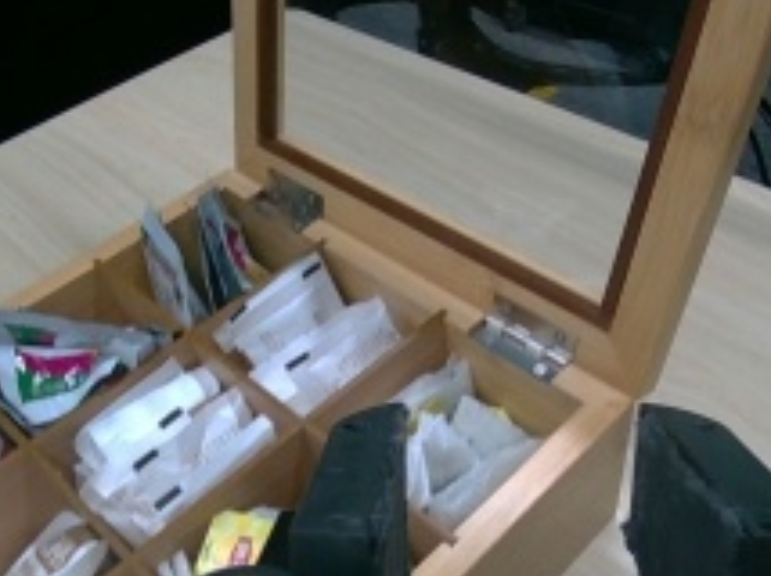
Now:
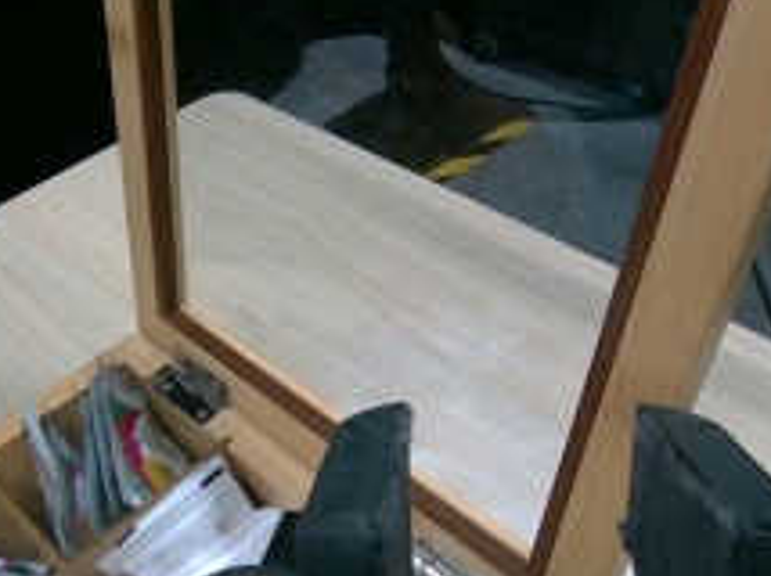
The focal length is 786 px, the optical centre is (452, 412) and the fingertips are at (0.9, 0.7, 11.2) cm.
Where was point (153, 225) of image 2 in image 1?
[259, 80]
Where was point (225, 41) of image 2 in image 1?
out of view
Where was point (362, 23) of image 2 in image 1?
out of view
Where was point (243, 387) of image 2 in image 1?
[337, 195]
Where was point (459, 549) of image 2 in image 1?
[539, 302]
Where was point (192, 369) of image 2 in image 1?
[288, 189]
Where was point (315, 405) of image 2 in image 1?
[404, 202]
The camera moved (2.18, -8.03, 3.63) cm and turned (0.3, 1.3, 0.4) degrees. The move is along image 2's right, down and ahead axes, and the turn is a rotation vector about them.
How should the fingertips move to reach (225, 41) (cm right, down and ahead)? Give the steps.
Same point in image 1: out of view, so can't triangulate
Estimated depth ≈ 24.0 cm
Right of the camera ≈ -7.0 cm
Down from the camera ≈ -11.5 cm
Offset = (right, down, depth) - fingertips = (-7.0, -11.5, 24.0) - (0.9, 0.7, 11.2) = (-7.9, -12.2, 12.8) cm
Would the fingertips close on that exact spot? no
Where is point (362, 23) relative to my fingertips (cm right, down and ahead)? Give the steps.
Same point in image 1: out of view, so can't triangulate
Estimated depth ≈ 20.1 cm
Right of the camera ≈ -2.3 cm
Down from the camera ≈ -10.1 cm
Offset = (right, down, depth) - fingertips = (-2.3, -10.1, 20.1) - (0.9, 0.7, 11.2) = (-3.2, -10.8, 8.9) cm
Would the fingertips close on that exact spot? no
